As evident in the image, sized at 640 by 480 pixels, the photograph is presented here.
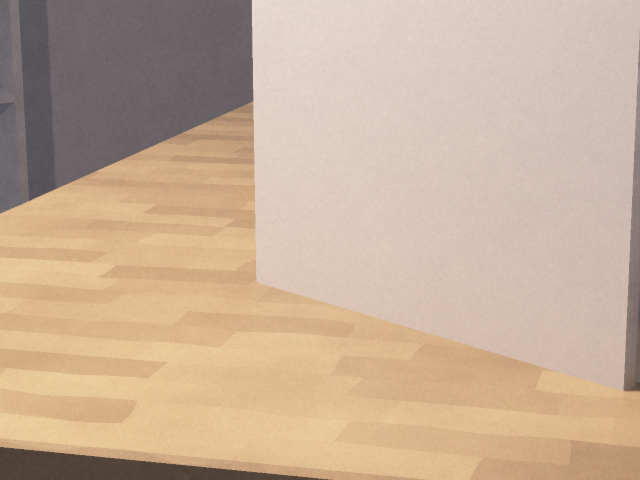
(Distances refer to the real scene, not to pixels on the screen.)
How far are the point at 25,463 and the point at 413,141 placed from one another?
0.188m

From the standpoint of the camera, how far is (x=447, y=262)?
532mm

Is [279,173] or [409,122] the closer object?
[409,122]

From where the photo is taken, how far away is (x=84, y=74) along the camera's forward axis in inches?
113.09

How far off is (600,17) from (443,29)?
6.9cm

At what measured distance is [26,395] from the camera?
0.479 meters

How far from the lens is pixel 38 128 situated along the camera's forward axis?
284.3 cm

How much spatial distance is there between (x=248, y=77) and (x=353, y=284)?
253.1cm

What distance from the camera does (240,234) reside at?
0.707 m

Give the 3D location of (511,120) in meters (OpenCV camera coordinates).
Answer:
(0.066, -0.041, 0.498)

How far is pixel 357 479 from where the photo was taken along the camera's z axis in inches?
16.23

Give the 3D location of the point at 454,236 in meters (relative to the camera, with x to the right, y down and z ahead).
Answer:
(0.049, -0.001, 0.527)

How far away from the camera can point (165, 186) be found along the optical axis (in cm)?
82.6

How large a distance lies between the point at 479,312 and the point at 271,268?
0.117 metres

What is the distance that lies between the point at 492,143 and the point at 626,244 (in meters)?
0.064

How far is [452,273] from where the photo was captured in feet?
1.742

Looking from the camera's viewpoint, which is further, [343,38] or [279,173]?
[279,173]

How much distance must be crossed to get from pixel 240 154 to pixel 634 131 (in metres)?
0.492

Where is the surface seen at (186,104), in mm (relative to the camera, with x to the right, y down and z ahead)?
(-277, -281, 3006)

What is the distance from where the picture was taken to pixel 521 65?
491mm
